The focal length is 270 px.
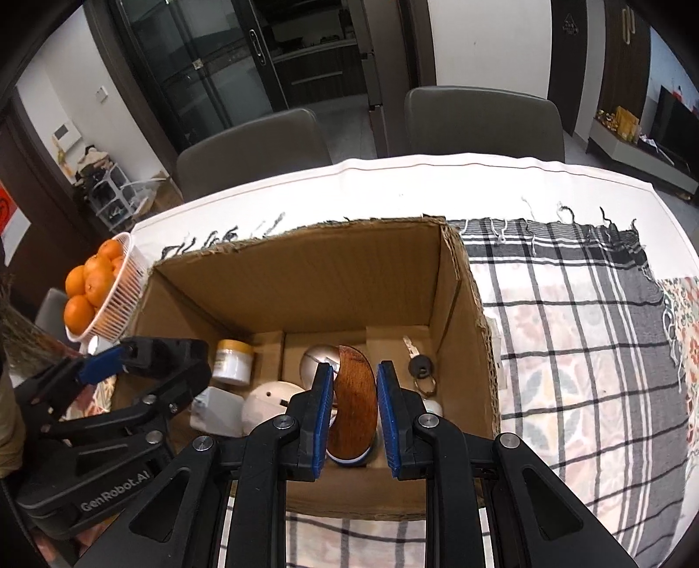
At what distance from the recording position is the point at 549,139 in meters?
0.391

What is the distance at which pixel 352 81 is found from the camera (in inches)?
89.62

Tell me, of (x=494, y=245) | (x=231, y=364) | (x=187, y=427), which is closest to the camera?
(x=187, y=427)

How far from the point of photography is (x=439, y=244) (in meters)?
0.161

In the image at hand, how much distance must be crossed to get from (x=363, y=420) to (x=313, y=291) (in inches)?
4.90

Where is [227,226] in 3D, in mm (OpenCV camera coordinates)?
(-226, -134, 434)

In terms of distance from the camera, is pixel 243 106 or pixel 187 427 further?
pixel 243 106

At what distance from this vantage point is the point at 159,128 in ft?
3.381

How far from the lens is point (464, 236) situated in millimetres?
324

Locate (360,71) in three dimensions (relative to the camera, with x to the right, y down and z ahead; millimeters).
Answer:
(76, -2516, 2149)

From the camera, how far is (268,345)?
280 mm

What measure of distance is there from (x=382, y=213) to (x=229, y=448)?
14.04 inches

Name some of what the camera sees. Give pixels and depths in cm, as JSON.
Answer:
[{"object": "fringed checked cloth", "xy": [567, 306], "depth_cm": 24.7}]

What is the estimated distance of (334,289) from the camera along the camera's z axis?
211 millimetres

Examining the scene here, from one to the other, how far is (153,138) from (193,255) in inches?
64.94

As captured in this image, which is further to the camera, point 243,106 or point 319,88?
point 319,88

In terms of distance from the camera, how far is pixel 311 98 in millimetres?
2459

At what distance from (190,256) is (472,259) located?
0.981 feet
